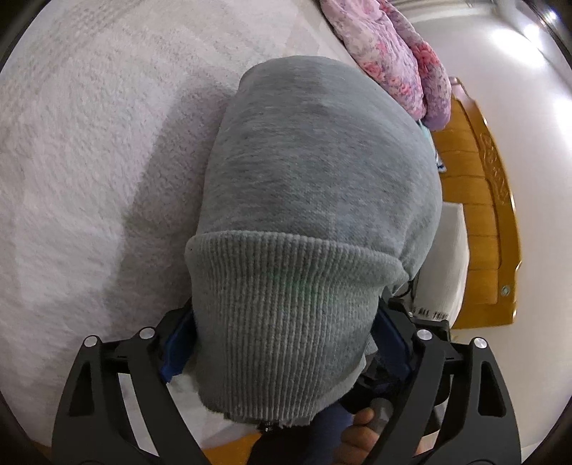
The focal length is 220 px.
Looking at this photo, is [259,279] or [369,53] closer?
[259,279]

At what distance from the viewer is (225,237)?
67mm

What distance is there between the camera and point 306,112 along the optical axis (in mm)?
82

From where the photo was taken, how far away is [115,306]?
0.275 ft

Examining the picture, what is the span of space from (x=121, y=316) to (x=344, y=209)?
0.382 feet

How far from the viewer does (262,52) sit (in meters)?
0.173

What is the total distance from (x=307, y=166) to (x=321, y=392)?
87 mm

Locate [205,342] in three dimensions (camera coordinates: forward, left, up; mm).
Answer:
(79, 32, -44)

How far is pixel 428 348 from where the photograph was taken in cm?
6.2

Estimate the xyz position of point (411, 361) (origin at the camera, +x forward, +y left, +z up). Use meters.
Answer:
(0.063, -0.047, -0.047)

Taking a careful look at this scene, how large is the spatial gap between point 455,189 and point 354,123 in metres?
1.347

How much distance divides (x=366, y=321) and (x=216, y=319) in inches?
2.30

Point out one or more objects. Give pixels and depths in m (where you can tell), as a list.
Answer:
- white fluffy blanket (79, 161)
- pink floral quilt (393, 53)
- sweatshirt (315, 161): 0.077 m

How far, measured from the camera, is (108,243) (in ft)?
0.277

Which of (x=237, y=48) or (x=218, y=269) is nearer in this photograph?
(x=218, y=269)

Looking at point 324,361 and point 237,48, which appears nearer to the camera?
point 324,361

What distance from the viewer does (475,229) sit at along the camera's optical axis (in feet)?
2.863

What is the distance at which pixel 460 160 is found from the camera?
99.3 cm
